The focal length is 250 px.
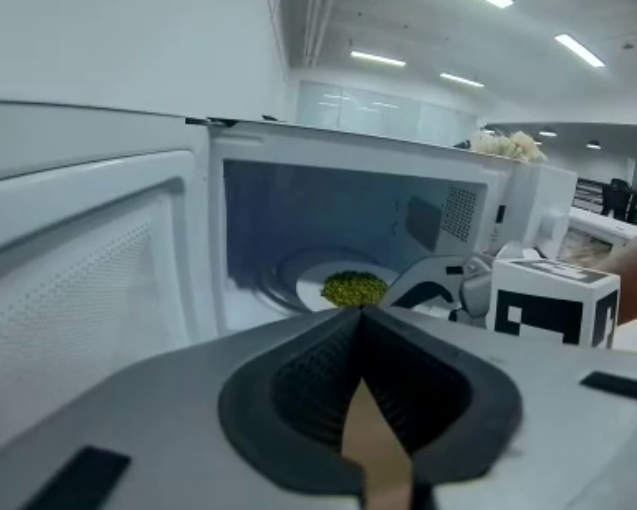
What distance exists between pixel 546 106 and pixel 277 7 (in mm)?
5874

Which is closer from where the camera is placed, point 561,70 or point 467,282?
point 467,282

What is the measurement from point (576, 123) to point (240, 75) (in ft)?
19.720

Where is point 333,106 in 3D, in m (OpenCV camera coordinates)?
(0.269, -3.295, 4.920)

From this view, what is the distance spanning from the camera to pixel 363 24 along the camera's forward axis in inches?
134.15

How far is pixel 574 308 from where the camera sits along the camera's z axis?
0.091m

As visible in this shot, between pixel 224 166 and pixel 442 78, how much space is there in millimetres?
6566

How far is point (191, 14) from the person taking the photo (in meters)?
0.535

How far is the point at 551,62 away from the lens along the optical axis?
2.468 metres

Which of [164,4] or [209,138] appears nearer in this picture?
[209,138]

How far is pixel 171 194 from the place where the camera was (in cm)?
15.1

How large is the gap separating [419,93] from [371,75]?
1.224 metres

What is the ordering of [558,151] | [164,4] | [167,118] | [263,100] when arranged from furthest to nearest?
[558,151], [263,100], [164,4], [167,118]

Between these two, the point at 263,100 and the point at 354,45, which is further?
the point at 354,45

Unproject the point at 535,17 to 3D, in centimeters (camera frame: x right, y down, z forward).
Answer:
(316.0, -329.1, 170.0)

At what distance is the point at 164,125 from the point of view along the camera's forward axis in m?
0.114

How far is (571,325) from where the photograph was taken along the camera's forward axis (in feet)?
0.304

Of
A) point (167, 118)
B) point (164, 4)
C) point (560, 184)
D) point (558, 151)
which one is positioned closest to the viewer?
point (167, 118)

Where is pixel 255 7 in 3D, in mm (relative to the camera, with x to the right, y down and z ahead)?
(-497, -1588, 1135)

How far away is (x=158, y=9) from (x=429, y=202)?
0.798 metres

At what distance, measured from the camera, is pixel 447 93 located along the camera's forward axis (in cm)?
466.2

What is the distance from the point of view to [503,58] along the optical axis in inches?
121.66

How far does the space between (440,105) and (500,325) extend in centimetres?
629.4
